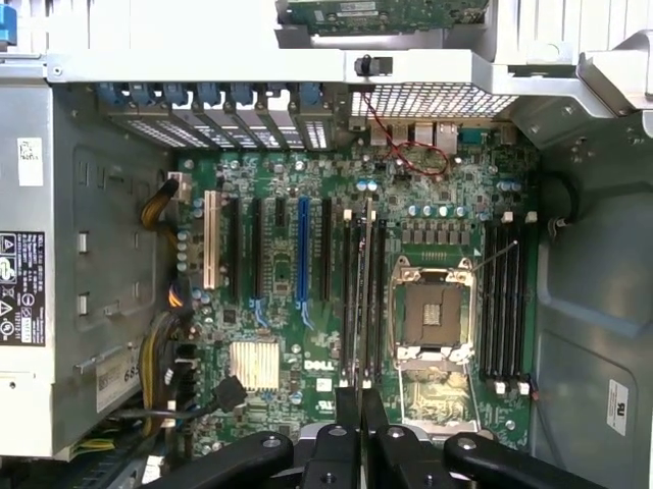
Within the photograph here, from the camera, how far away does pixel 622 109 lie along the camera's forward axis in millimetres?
210

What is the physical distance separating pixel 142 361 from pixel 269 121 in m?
0.192

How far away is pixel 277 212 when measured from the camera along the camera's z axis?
35.5cm

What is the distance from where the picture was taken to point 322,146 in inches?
13.39

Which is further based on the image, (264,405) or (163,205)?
(264,405)

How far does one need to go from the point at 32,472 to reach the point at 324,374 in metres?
0.229

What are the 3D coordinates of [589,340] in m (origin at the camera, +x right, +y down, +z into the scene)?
(0.185, 0.064, 0.279)

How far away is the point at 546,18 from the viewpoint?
367 millimetres

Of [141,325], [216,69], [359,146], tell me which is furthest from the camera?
[359,146]

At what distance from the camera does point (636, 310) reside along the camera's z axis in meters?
0.227

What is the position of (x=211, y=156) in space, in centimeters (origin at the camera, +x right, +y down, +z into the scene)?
(-10.3, -8.4, 36.3)

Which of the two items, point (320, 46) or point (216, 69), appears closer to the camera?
point (216, 69)

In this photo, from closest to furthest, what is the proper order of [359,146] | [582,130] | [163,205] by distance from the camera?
[582,130] → [163,205] → [359,146]

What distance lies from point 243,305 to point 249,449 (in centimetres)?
28.5

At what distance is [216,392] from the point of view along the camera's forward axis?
1.029 feet

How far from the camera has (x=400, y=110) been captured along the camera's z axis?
0.988 feet

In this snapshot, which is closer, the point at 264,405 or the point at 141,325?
the point at 141,325

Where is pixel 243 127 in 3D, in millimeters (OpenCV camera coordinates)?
(-59, -87, 286)

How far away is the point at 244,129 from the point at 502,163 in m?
0.224

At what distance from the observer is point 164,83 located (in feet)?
0.698

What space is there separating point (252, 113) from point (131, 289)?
0.163 metres

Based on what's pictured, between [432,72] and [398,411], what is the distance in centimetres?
28.8

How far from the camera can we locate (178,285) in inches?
13.49
